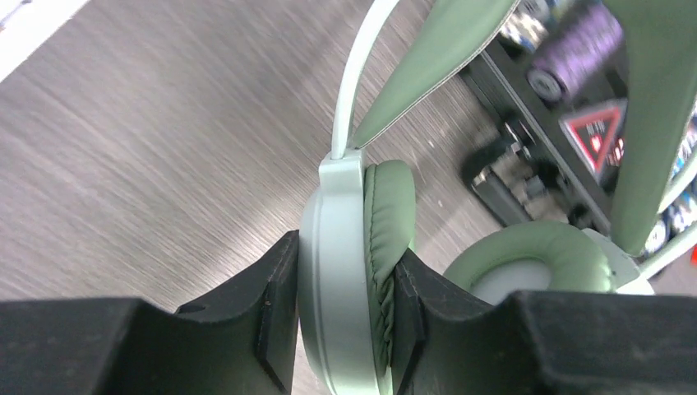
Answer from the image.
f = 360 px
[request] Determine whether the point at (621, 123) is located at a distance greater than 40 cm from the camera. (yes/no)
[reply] no
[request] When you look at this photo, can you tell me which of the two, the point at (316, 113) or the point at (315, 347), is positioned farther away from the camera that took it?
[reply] the point at (316, 113)
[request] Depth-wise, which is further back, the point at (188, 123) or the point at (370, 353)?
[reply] the point at (188, 123)
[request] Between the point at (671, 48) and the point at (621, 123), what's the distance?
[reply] 21.4 cm
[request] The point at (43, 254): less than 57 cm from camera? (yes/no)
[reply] yes
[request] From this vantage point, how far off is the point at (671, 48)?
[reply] 12.6 cm
